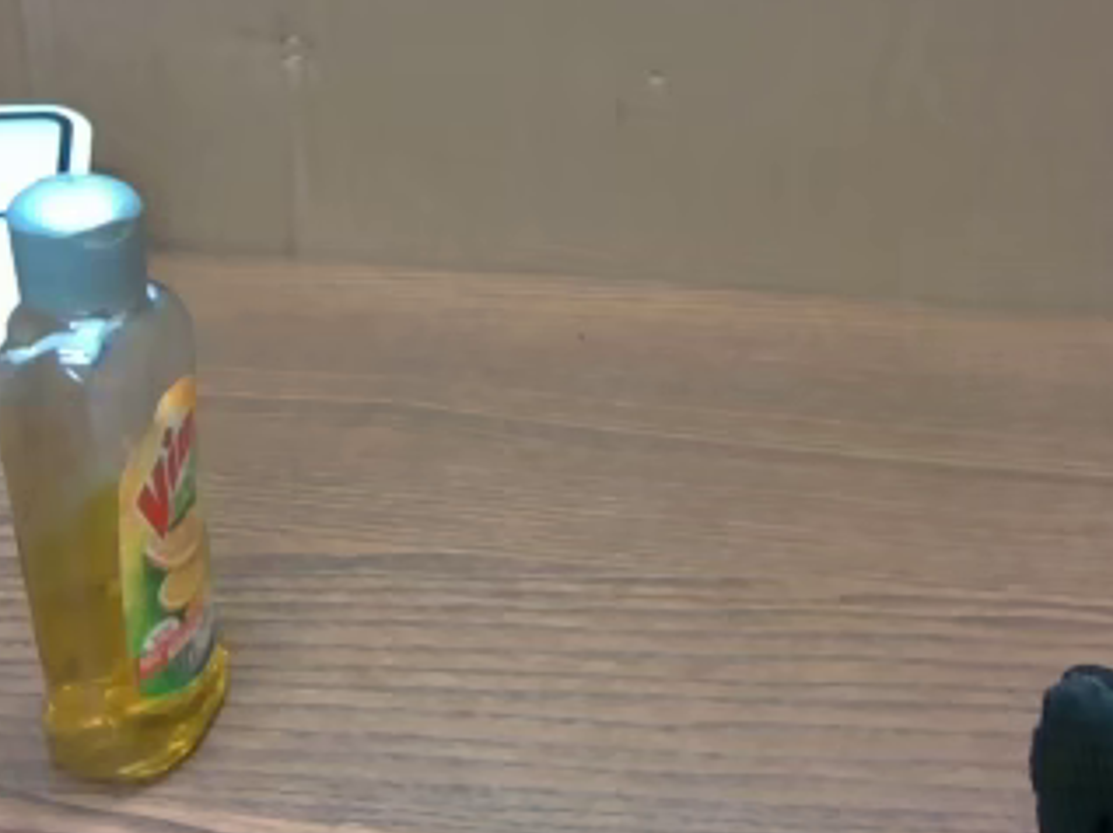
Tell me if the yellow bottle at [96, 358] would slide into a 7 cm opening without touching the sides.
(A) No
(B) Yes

B

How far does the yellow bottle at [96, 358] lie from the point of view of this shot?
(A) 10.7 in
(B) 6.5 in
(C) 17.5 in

A

